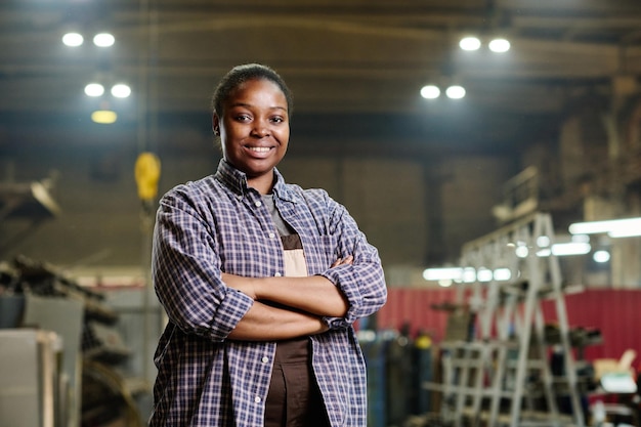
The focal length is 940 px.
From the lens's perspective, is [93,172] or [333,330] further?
[93,172]

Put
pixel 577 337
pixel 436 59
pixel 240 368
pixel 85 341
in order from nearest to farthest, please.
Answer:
1. pixel 240 368
2. pixel 577 337
3. pixel 85 341
4. pixel 436 59

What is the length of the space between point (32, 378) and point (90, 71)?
6413 mm

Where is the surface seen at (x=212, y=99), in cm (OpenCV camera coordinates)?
(-21, -22, 181)

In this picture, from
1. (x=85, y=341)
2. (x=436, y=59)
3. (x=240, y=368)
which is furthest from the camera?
(x=436, y=59)

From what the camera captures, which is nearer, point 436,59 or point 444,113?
point 436,59

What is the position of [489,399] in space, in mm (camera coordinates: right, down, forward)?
(1532, 1685, 8469)

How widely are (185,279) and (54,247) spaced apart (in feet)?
46.3

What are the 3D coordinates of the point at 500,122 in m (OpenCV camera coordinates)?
(2.79, -1.42, 14.57)

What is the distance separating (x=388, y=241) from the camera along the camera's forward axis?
15.0 meters

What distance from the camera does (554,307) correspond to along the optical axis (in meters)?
12.6

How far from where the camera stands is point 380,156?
14875 mm

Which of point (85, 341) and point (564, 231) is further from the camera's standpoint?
point (564, 231)

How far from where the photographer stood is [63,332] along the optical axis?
579 centimetres

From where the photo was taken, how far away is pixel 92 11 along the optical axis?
6.29m

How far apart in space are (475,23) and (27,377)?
264 inches

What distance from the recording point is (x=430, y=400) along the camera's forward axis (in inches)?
384

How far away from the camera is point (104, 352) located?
26.7ft

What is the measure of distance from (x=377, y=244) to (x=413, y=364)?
208 inches

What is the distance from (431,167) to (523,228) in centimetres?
806

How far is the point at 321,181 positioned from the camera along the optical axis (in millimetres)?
12492

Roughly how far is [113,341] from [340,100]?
5614mm

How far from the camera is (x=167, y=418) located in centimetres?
154
